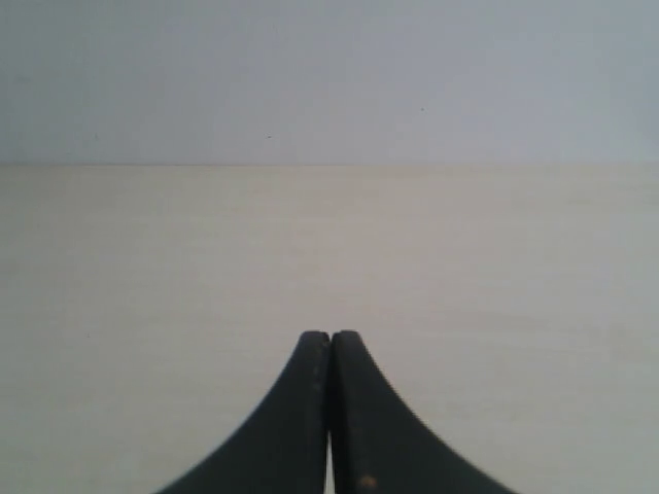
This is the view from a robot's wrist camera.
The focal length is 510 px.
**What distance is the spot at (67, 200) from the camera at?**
~64.3 cm

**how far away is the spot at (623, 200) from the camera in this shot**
~60.2 cm

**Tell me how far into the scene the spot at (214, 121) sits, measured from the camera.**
~69.7 cm

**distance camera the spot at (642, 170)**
~67.4 cm

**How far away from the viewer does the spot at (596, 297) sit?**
~44.4 cm

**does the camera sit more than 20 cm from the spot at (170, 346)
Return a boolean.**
true

